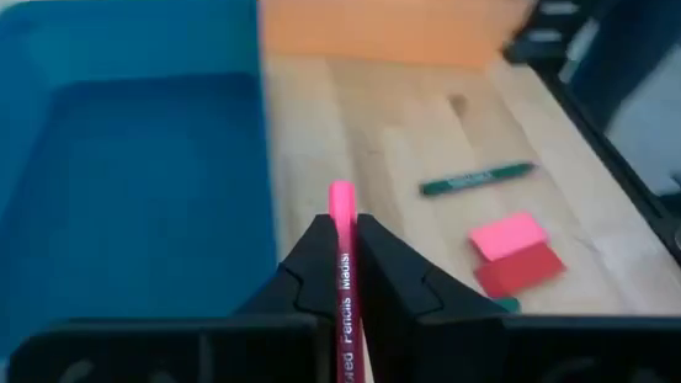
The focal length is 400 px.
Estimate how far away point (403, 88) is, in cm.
34.2
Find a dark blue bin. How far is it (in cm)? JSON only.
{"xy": [92, 202], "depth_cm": 26.0}
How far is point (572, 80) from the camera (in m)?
0.35
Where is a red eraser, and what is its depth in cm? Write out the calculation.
Position in the image: (517, 272)
Opposite edges: (513, 256), (527, 287)
Span in the image = √((527 - 513)² + (287 - 256)²) = 34 px
Real span ≈ 1.9 cm
Depth = focal length × real span / span in the image = 400 × 1.9 / 34 = 22.4 cm
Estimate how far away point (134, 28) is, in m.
0.31
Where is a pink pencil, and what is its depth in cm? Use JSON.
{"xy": [342, 189], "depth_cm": 10.9}
